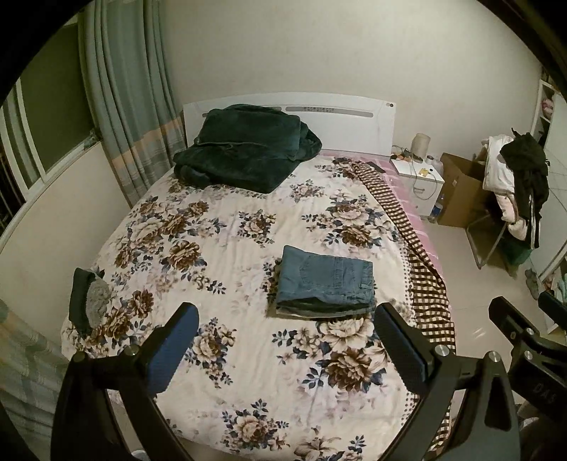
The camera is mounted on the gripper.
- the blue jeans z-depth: 66 cm
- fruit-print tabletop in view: no
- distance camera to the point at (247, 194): 116 cm
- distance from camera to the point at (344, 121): 145 cm
